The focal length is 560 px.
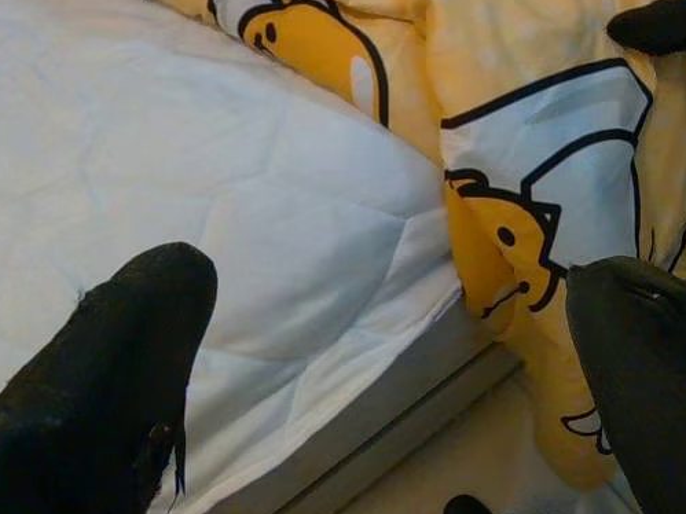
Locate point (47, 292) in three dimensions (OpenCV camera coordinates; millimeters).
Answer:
(-175, 21, 331)

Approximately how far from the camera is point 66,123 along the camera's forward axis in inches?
14.86

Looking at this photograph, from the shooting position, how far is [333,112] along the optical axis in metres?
0.349

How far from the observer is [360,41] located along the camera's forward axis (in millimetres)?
333

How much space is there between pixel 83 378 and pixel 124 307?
0.013 metres

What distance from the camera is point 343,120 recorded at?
1.136ft

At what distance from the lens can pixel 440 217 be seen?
35.0cm

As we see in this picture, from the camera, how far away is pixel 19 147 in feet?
1.232

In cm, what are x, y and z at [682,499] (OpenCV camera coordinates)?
(4.0, 2.9, 6.8)

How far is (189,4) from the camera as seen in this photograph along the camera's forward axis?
38.2cm

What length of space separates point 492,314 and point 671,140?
0.162 meters

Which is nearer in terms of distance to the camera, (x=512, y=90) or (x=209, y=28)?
(x=512, y=90)

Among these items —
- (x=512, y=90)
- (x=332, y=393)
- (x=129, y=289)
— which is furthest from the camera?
(x=332, y=393)

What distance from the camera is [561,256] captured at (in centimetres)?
32.8

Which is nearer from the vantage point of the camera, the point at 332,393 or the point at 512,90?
the point at 512,90

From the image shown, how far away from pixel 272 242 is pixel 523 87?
16.8cm

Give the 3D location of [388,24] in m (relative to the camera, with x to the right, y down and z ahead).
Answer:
(0.027, -0.141, 0.333)

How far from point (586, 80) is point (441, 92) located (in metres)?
0.086

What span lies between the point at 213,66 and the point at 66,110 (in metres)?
0.107

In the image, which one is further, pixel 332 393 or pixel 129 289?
pixel 332 393

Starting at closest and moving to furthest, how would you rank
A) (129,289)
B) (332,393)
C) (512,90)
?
(129,289)
(512,90)
(332,393)

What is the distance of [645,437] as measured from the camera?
0.074 metres

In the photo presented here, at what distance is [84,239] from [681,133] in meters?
0.384
